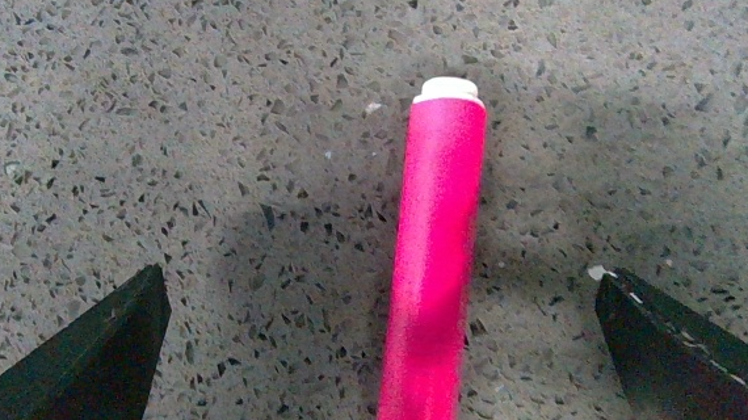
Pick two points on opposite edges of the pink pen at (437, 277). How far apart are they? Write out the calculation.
Actual size: about 1.4 cm
Opposite edges: (394, 273), (468, 281)
Size in pixels = sqrt((468 - 394)^2 + (281 - 273)^2) = 74 px
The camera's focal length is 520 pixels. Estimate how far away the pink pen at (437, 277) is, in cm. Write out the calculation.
Distance from the camera = focal length * actual size / size in pixels = 520 * 1.4 / 74 = 9.8 cm
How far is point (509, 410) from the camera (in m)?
0.10
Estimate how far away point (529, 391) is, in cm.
10.3
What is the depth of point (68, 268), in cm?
11.5
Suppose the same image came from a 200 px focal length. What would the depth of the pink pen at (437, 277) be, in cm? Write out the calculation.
Distance from the camera = focal length * actual size / size in pixels = 200 * 1.4 / 74 = 3.8 cm
